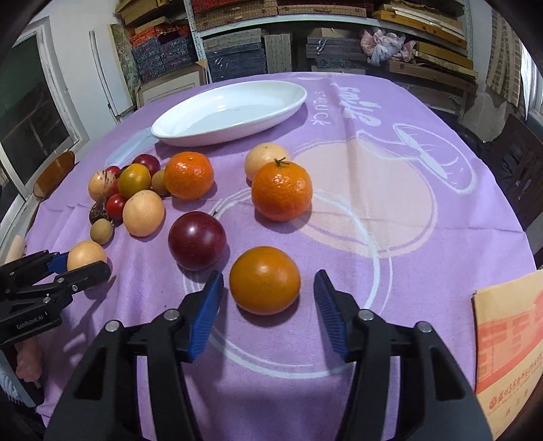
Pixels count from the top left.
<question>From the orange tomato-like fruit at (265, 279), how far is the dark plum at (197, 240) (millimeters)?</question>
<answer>Close to 51 mm.</answer>
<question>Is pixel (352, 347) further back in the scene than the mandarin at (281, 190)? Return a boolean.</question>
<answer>False</answer>
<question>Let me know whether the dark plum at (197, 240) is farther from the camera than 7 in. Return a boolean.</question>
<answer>False</answer>
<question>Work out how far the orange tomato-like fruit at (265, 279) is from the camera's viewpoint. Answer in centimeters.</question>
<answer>Looks like 10.1 cm.</answer>
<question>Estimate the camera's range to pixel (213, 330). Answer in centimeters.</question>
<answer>It's 11.5 cm away.</answer>
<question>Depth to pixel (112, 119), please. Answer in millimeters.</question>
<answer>Its depth is about 1095 mm.</answer>
